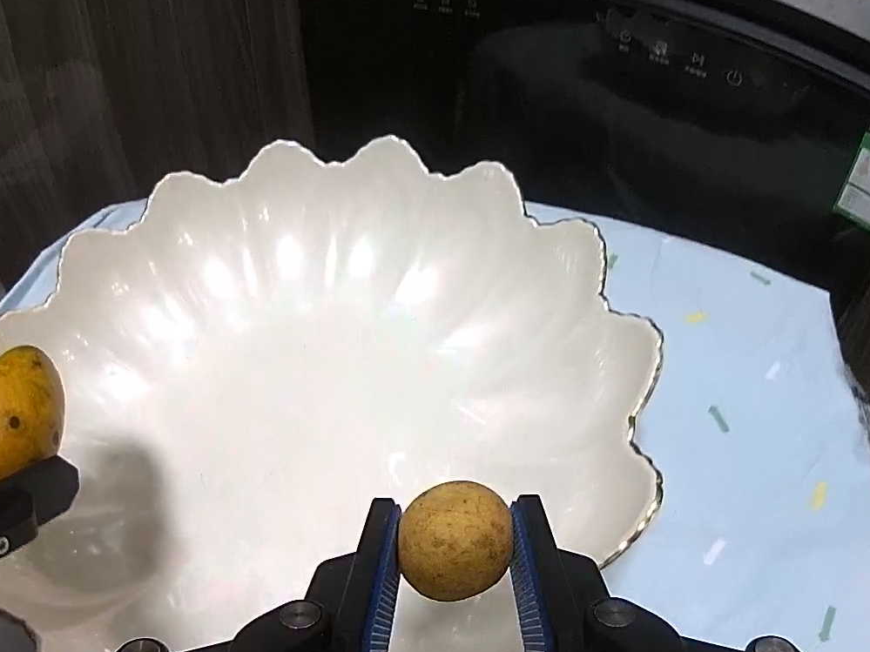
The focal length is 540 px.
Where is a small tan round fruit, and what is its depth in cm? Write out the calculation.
Location: (457, 527)
Edge pixels: (455, 481), (455, 601)
Size in the image = 601 − 481 = 120 px
Actual size ≈ 2.5 cm
Depth = focal length × actual size ÷ size in the image = 540 × 2.5 ÷ 120 = 11.2 cm
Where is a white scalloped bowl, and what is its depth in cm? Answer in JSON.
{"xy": [303, 339], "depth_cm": 26.2}
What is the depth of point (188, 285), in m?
0.256
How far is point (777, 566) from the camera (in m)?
0.184
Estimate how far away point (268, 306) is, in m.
0.270
